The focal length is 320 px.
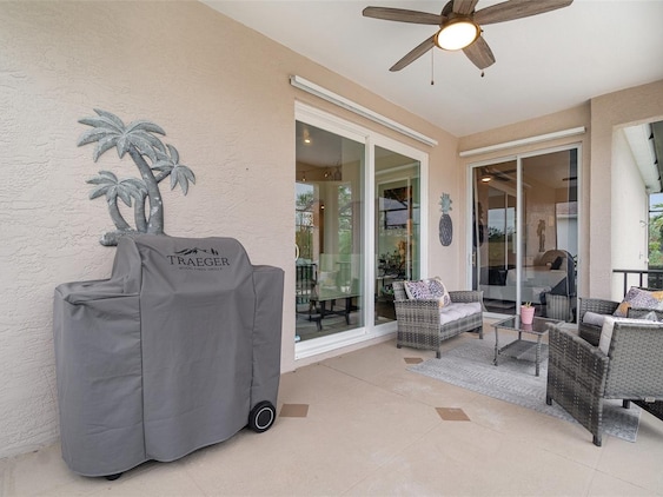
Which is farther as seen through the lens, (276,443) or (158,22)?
(158,22)

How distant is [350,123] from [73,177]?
9.10 feet

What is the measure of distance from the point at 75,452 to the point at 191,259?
107 cm

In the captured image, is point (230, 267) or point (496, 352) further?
point (496, 352)

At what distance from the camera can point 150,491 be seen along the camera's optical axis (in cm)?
162

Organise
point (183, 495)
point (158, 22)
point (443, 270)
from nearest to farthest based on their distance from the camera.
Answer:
point (183, 495) < point (158, 22) < point (443, 270)

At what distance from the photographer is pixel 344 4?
2.63 m

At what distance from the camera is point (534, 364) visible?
3286 millimetres

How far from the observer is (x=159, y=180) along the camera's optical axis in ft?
7.99

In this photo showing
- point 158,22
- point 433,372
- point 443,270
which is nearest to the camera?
point 158,22

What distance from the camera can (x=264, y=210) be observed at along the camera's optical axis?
303 centimetres

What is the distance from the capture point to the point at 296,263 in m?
3.37

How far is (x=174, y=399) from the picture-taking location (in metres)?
1.74

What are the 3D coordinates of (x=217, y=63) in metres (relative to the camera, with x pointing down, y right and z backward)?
(-1.55, -0.95, -2.74)

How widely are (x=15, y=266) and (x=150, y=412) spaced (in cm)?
119

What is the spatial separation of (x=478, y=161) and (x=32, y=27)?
565cm

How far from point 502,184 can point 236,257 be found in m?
4.97

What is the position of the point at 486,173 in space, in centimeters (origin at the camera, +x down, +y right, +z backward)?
(-131, 272, -562)

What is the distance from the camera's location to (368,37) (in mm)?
3031

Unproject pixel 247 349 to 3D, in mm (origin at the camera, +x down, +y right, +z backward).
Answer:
(628, -520, -2041)

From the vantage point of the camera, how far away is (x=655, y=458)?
1806 millimetres

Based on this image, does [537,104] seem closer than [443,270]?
Yes

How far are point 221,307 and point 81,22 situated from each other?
207 centimetres
